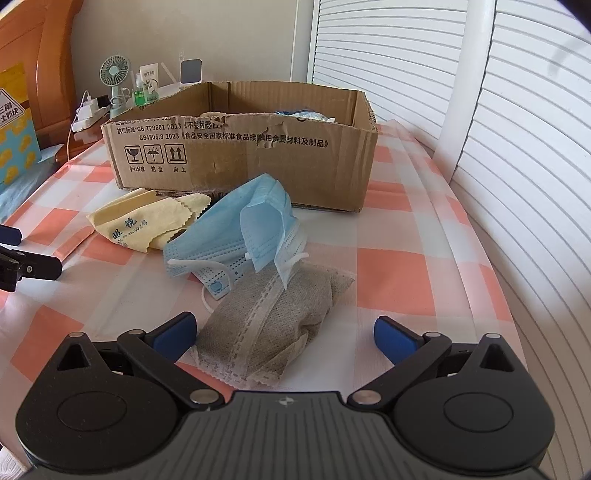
**Question:** For the grey fabric sachet at pixel (273, 325) and the surface at (176, 126), which is farther from the camera? Answer in a sentence.
**Answer:** In terms of distance to the camera, between the grey fabric sachet at pixel (273, 325) and the surface at (176, 126) the larger belongs to the surface at (176, 126).

**Question:** What is the distance between the grey fabric sachet at pixel (273, 325) and the surface at (287, 75), measured point to point, in centimeters? A rough figure will do. Answer in a sentence.
**Answer:** The surface at (287, 75) lies at a distance from the grey fabric sachet at pixel (273, 325) of about 107 centimeters.

**Question:** Between the surface at (422, 62) and the surface at (245, 35), how much farther out is the latter, in centimeters? A rough figure will do. Answer in a sentence.
**Answer:** How much farther the surface at (245, 35) is than the surface at (422, 62) from the camera: 39 centimeters.

**Question:** Tell me how far into the scene the surface at (214, 264) sits, measured from the camera. Report lengths in centimeters. A rough figure will do. Answer in a sentence.
**Answer:** From the lens, the surface at (214, 264) is about 17 centimeters away.

